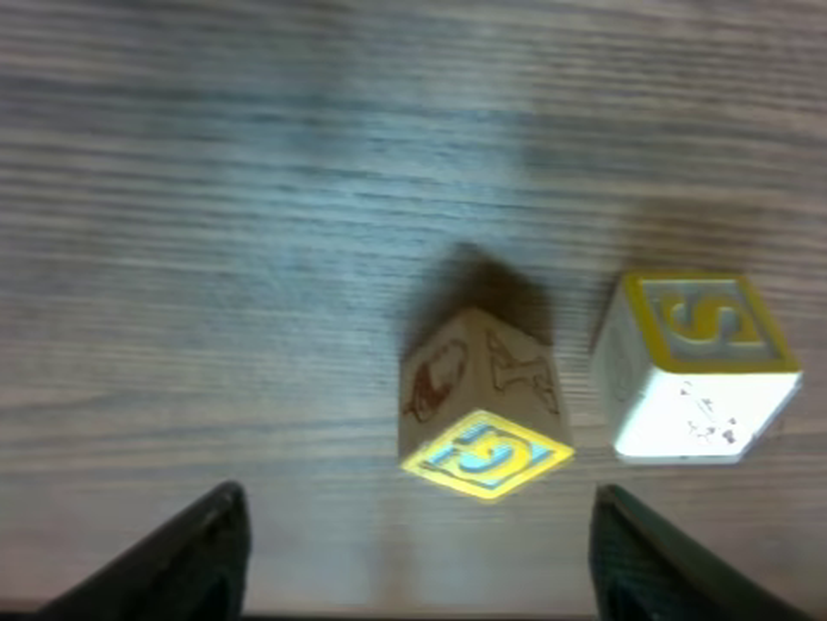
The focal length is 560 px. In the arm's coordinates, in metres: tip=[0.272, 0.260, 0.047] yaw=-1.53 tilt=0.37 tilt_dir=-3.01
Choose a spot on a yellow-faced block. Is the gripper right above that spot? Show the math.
Yellow-faced block: at (485, 437)
Where the gripper would land: (410, 295)
Offset right in the picture ≈ 0.015 m
Offset up in the picture ≈ -0.013 m
Picture right, in the arm's axes = (cos(yaw), sin(yaw)) = (cos(-1.53), sin(-1.53)) = (0.041, -0.999)
Picture up, in the arm's axes = (-sin(yaw), cos(yaw)) = (0.999, 0.041)
Move = offset right × picture right + offset up × picture up = 0.015 × (0.041, -0.999) + (-0.013) × (0.999, 0.041) = (-0.012, -0.016) m
Target = tip + move = (0.272, 0.260) + (-0.012, -0.016) = (0.260, 0.244) m
Distance to move = √((-0.012)² + (-0.016)²) = 0.02000 m
Lined up (within 0.02 m)? 0.02000 ≥ 0.02, so no
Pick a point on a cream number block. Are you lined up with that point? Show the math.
Cream number block: at (695, 371)
Where the gripper would land: (410, 295)
Offset right in the picture ≈ 0.055 m
Offset up in the picture ≈ 0.007 m, ignoring height (the point only appears below the landing spot because of the viewpoint)
Picture right, in the arm's axes = (cos(yaw), sin(yaw)) = (cos(-1.53), sin(-1.53)) = (0.041, -0.999)
Picture up, in the arm's axes = (-sin(yaw), cos(yaw)) = (0.999, 0.041)
Move = offset right × picture right + offset up × picture up = 0.055 × (0.041, -0.999) + 0.007 × (0.999, 0.041) = (0.009, -0.055) m
Target = tip + move = (0.272, 0.260) + (0.009, -0.055) = (0.281, 0.205) m
Distance to move = √(0.009² + (-0.055)²) = 0.056 m
Lined up (within 0.02 m)? 0.056 ≥ 0.02, so no
